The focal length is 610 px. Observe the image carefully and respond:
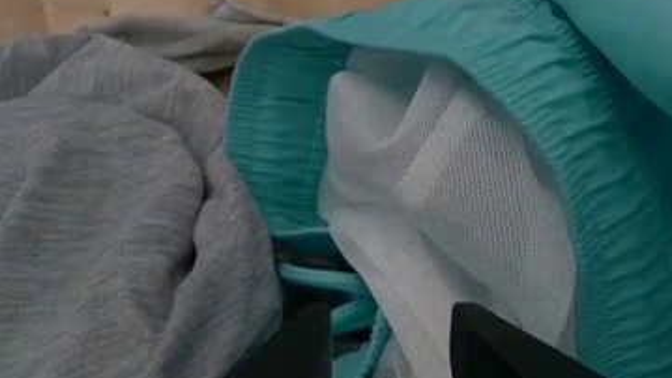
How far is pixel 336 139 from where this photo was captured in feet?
0.597

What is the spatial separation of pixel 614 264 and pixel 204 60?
23.8cm

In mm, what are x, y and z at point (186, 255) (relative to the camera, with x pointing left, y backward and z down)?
(47, -190, 21)

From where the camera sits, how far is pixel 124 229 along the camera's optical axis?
19.8 centimetres

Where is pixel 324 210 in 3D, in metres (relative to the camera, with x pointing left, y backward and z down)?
(0.004, -0.210, 0.008)

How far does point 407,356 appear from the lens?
155mm

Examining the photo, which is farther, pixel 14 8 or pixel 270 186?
pixel 14 8

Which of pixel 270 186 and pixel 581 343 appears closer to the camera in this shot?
pixel 581 343

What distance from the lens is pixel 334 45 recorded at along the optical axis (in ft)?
0.677

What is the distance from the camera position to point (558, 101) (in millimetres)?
157

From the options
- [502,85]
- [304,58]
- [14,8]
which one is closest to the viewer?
[502,85]

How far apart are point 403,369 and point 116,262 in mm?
95

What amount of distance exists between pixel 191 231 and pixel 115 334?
4.2 cm

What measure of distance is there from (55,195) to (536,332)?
162mm

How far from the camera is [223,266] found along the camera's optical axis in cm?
18.1

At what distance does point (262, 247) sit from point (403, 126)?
2.47 inches

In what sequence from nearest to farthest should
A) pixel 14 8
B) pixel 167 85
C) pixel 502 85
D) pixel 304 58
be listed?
pixel 502 85
pixel 304 58
pixel 167 85
pixel 14 8

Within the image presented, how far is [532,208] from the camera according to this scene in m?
0.153

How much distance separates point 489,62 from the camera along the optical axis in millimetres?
158

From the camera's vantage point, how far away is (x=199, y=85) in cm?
27.8

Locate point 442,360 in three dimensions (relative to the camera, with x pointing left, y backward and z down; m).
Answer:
(-0.027, -0.151, 0.043)

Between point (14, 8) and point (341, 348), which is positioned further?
point (14, 8)

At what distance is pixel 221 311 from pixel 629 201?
11.7cm
